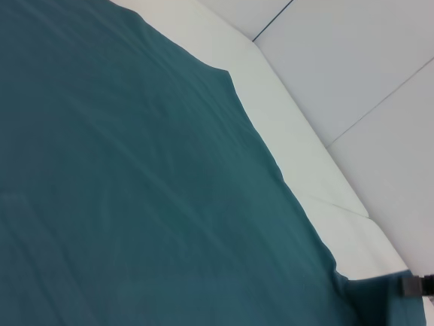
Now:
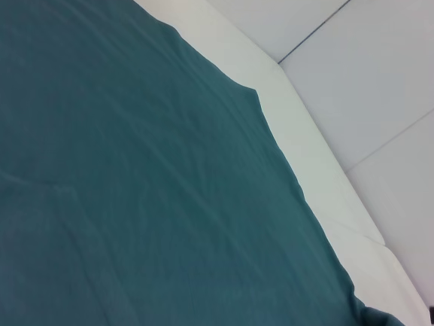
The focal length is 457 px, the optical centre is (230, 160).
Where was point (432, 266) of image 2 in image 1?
[417, 235]
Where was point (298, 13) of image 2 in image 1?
out of view
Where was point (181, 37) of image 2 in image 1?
[144, 21]
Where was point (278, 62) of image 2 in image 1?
[253, 40]
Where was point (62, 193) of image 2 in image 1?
[11, 199]
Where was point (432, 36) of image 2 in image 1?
[405, 3]
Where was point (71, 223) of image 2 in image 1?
[23, 229]
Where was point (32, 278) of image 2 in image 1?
out of view
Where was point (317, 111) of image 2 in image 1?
[295, 88]
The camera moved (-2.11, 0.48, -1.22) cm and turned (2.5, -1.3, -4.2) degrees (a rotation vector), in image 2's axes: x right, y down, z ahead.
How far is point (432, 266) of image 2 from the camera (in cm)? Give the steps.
In image 1: (417, 235)
Lens distortion: small
With the camera's turn undone = (417, 235) rotated by (-2.5, 1.3, 4.2) degrees = (424, 271)
Shift in x = 424 - 432 = -8 px, too small to triangulate
Depth ≈ 88.0 cm
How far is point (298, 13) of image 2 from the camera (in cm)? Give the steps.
In image 1: out of view, so can't triangulate
Depth ≈ 112.7 cm
